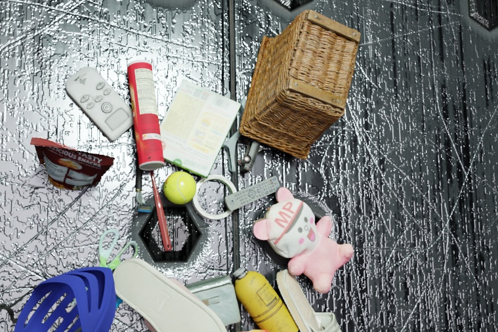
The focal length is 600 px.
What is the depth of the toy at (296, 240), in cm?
124.0
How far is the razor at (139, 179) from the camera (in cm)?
120.4
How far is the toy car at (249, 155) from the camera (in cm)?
125.7
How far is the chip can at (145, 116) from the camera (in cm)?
118.9
